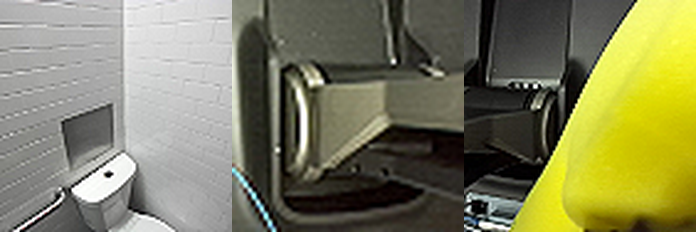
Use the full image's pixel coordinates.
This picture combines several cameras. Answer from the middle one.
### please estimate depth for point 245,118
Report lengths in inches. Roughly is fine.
Close to 15 in.

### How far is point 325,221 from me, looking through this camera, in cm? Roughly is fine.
Approximately 40 cm.

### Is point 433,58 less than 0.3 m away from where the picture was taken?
No

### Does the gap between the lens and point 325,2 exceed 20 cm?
Yes

